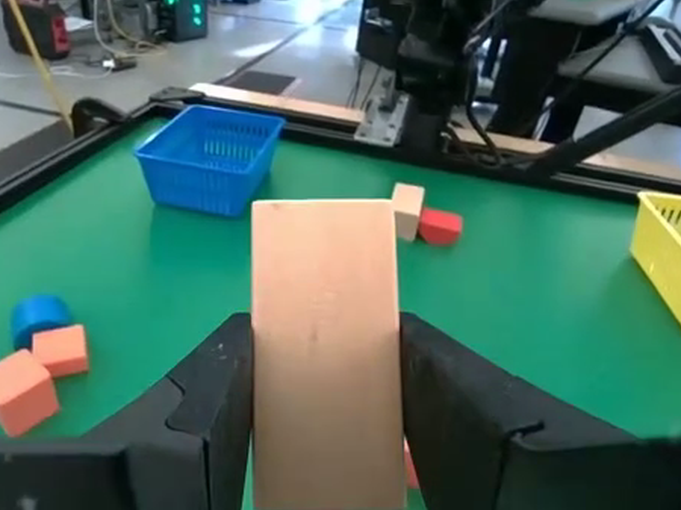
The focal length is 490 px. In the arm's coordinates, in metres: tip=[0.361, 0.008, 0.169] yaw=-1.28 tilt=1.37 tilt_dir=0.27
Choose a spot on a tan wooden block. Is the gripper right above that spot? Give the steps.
Tan wooden block: pixel (326, 344)
Going straight down, the gripper lands at: (320, 342)
Error right in the image ≈ -0.001 m
Error up in the image ≈ -0.009 m
Image right, in the arm's axes = (cos(yaw), sin(yaw)) = (cos(-1.28), sin(-1.28)) = (0.287, -0.958)
Image up, in the arm's axes = (-sin(yaw), cos(yaw)) = (0.958, 0.287)
Move = error right * image right + error up * image up = -0.001 * (0.287, -0.958) + (-0.009) * (0.958, 0.287) = (-0.009, -0.002) m
Target = tip + move = (0.361, 0.008) + (-0.009, -0.002) = (0.352, 0.006) m
Distance to move = sqrt((-0.009)^2 + (-0.002)^2) = 0.009 m
Lined up (within 0.02 m)? 0.009 < 0.02, so yes
